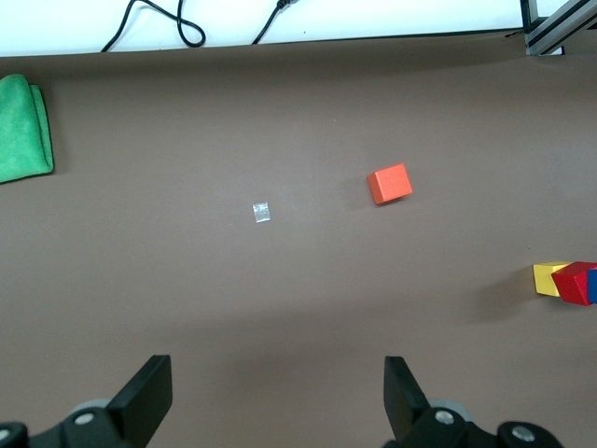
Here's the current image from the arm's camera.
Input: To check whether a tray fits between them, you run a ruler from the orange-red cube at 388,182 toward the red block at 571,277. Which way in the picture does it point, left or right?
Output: right
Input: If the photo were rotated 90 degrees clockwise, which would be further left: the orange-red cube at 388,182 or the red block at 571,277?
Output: the red block
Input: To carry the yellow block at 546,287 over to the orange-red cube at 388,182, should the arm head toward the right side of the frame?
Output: no
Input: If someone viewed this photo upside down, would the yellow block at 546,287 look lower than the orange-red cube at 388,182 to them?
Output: no
